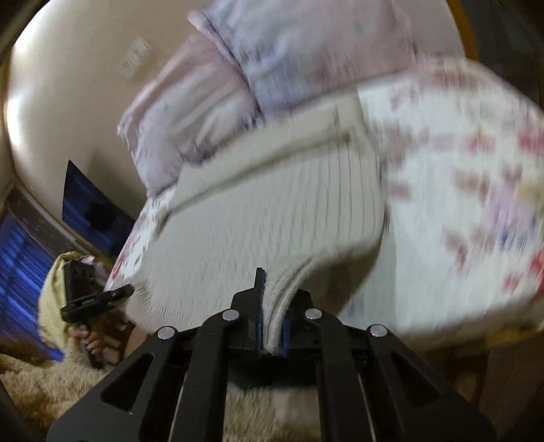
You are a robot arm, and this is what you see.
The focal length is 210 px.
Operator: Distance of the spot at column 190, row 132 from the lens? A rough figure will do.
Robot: 49 centimeters.
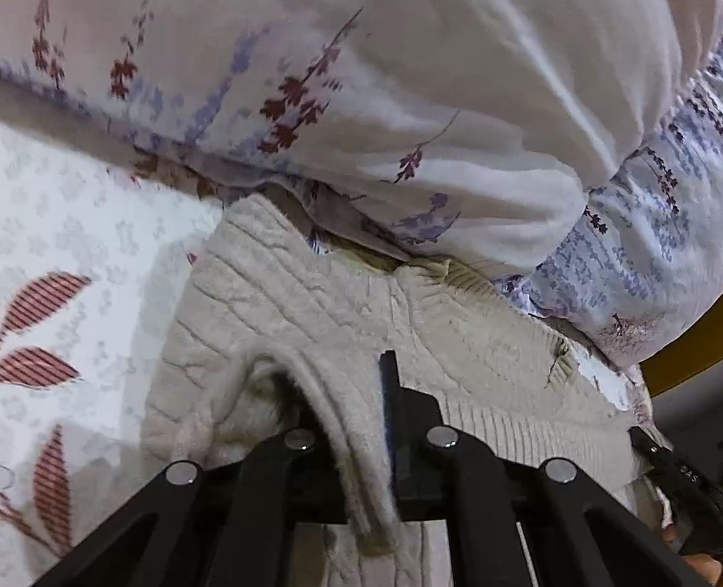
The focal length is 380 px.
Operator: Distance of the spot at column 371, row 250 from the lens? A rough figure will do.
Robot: 20 centimeters.
